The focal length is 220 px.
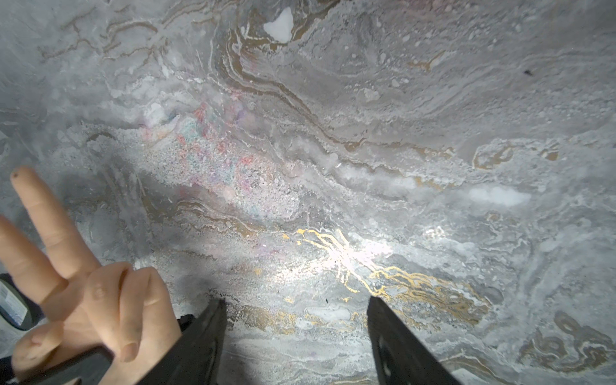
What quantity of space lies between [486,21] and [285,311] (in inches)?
9.88

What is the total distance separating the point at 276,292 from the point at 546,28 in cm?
25.5

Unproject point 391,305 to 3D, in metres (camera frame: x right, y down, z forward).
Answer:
(0.079, 0.093, 0.182)

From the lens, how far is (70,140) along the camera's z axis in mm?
219

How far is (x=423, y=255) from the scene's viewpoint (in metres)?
0.167

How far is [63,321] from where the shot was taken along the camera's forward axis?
15.1 centimetres

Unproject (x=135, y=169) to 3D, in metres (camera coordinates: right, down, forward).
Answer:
(-0.158, -0.017, 0.209)

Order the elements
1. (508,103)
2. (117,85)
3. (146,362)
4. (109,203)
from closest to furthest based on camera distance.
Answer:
(508,103) < (146,362) < (117,85) < (109,203)

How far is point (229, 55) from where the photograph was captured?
16.5 cm

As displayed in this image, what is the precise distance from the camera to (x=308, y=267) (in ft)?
0.629

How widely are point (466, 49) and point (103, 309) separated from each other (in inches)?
11.02

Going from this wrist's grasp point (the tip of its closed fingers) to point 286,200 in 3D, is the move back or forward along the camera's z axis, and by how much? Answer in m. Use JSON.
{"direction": "forward", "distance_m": 0.086}

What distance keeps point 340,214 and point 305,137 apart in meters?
0.064

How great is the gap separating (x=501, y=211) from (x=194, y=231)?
9.86 inches

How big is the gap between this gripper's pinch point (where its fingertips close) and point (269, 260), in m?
0.108

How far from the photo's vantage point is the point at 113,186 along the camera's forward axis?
0.721 ft

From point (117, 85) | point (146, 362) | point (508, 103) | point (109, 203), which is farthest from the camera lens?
point (109, 203)

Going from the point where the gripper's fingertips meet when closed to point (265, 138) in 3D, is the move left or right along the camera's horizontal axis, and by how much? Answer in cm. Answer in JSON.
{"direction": "left", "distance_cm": 2.7}

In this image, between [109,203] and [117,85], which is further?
[109,203]

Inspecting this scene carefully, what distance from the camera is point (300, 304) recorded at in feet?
0.664

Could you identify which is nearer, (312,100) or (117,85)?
(312,100)

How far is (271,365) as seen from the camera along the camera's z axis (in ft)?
0.747

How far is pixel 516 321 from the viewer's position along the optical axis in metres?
0.163

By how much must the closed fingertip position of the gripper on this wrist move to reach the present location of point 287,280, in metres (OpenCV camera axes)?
(-0.011, 0.029, 0.104)

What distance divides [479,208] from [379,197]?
67mm

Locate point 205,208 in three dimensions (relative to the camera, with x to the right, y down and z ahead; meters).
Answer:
(-0.086, 0.017, 0.201)

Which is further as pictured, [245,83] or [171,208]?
[171,208]
